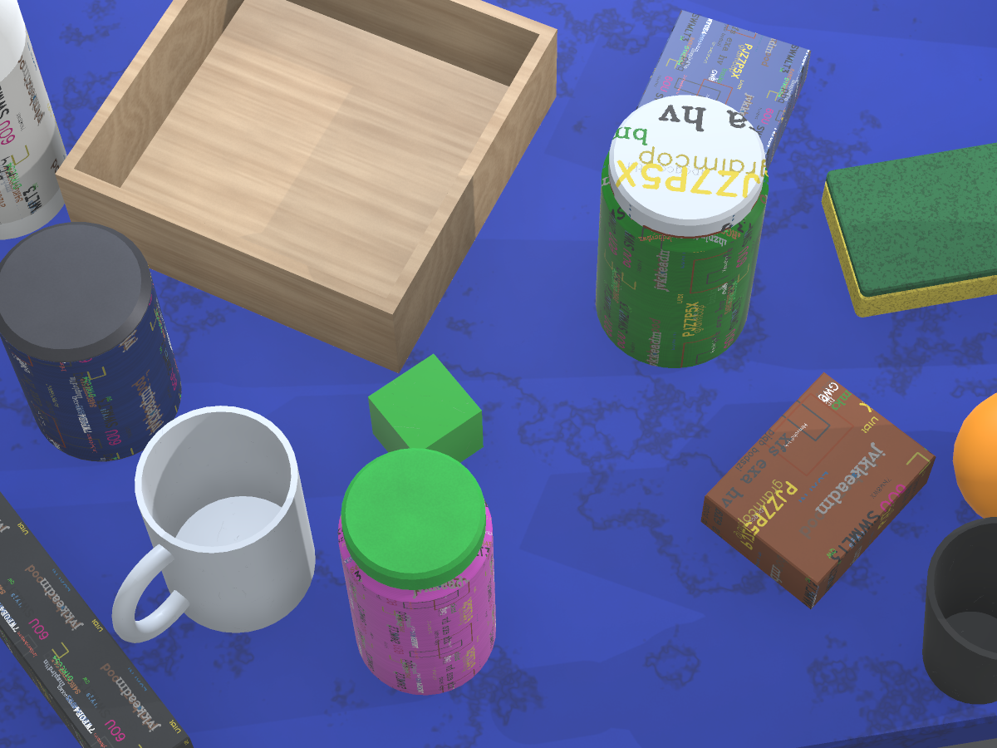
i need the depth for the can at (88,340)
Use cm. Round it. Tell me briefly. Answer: Depth: 102 centimetres.
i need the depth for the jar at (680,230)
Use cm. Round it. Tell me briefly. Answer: Depth: 102 centimetres.
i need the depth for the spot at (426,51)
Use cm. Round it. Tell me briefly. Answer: Depth: 122 centimetres.
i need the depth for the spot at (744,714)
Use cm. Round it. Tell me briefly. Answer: Depth: 105 centimetres.
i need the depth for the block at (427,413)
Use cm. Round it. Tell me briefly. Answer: Depth: 108 centimetres.
